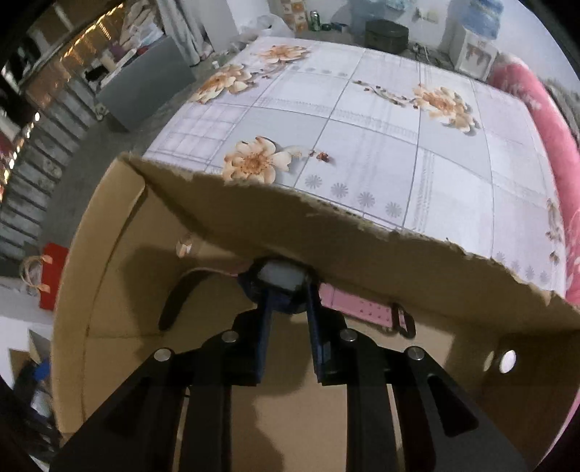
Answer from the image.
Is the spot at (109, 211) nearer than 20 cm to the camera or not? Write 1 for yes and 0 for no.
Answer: 1
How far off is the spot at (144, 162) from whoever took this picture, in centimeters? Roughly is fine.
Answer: Depth: 8 cm.
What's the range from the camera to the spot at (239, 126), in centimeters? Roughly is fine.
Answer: Approximately 23 cm.
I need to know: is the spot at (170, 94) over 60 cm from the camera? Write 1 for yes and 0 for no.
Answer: 1
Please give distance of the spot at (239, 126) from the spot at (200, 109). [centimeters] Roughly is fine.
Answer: Roughly 9 cm in a straight line.
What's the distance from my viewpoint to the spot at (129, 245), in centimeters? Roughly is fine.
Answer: It's 10 cm away.
